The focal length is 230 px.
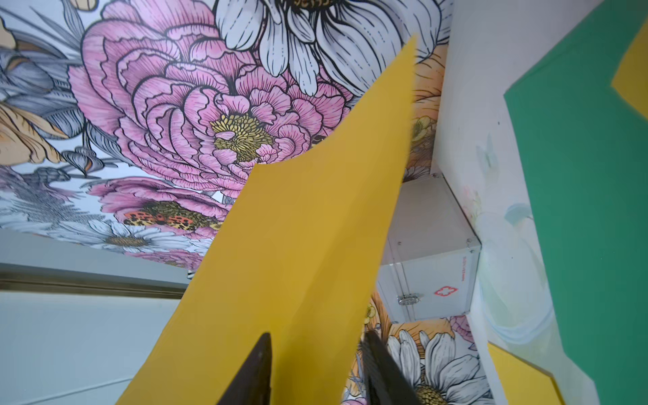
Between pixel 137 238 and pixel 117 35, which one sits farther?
pixel 137 238

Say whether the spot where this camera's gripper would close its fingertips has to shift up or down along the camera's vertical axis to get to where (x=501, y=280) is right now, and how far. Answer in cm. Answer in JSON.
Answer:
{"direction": "down", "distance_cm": 2.8}

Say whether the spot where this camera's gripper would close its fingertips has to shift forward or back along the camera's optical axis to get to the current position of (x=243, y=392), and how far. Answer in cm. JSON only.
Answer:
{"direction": "back", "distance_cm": 3.2}

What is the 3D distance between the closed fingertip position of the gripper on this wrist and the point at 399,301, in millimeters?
383

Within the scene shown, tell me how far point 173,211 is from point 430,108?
553 mm

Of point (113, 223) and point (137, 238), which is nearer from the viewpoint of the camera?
point (113, 223)

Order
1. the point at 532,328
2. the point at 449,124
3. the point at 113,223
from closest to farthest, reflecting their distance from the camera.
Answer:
the point at 532,328, the point at 449,124, the point at 113,223

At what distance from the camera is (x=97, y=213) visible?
1.629 ft

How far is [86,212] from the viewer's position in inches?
19.24

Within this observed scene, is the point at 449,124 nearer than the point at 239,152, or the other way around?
the point at 449,124

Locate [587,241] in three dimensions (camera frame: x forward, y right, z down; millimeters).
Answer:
(143, 170, 17)

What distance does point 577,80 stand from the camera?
124 millimetres

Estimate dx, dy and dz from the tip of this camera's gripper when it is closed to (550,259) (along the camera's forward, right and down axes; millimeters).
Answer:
(85, 185, -15)

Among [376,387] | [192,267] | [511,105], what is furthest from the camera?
[192,267]

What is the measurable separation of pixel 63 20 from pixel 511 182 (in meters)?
0.424

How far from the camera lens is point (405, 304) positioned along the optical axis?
0.445 meters

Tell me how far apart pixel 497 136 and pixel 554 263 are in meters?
0.110

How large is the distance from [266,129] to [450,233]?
12.29 inches

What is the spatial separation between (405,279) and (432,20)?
1.069 ft

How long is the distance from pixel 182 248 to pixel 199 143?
1.706ft

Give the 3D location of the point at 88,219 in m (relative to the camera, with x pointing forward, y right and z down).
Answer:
(0.516, -0.524, 0.016)

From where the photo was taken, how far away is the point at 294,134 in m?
0.355

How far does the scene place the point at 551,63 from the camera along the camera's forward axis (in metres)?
0.137

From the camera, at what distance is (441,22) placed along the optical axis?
0.241 meters

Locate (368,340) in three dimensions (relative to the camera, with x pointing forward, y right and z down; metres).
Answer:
(0.087, 0.019, 0.046)

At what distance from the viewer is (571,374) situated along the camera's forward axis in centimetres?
19.0

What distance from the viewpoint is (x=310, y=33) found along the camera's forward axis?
23.4cm
